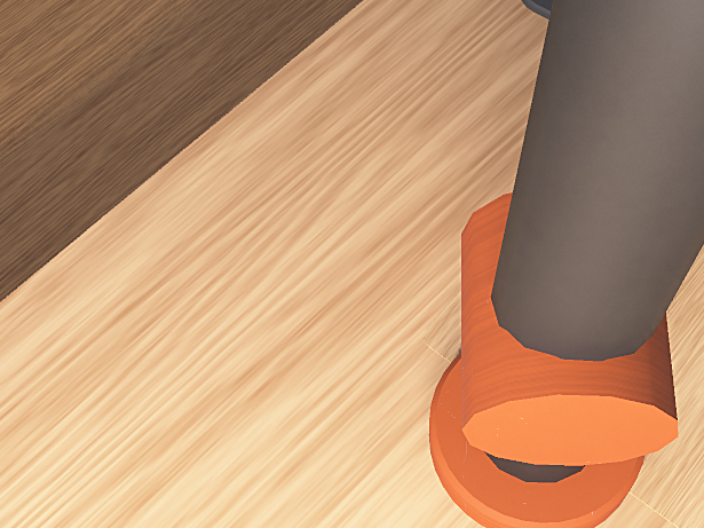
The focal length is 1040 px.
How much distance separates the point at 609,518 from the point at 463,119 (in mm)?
319

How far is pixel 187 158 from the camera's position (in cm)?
80.8

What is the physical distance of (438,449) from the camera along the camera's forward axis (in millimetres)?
648

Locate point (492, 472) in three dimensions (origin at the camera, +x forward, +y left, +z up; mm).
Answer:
(638, -86, -127)

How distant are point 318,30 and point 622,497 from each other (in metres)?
1.20

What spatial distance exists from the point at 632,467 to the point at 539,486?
0.187 ft

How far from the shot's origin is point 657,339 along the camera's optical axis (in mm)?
492

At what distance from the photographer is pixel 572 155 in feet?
1.15

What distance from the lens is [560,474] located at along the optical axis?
0.62 m

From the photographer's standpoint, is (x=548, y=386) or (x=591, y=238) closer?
(x=591, y=238)

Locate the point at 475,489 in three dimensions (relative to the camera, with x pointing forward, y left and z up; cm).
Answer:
(63.4, -7.5, -13.7)

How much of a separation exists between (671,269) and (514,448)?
16.1cm

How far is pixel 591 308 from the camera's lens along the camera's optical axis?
42.4cm

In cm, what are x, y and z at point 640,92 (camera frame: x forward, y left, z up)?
(30.6, -8.4, 5.0)

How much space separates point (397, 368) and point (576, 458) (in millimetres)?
196

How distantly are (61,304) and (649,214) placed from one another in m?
0.51

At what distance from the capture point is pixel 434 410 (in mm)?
661

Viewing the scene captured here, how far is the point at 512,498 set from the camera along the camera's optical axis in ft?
2.07

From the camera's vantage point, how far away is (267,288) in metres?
0.75
